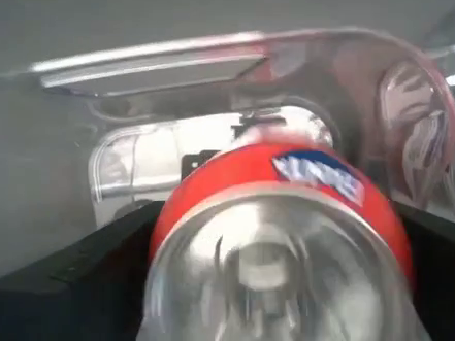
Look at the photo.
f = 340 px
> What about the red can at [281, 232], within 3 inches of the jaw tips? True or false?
True
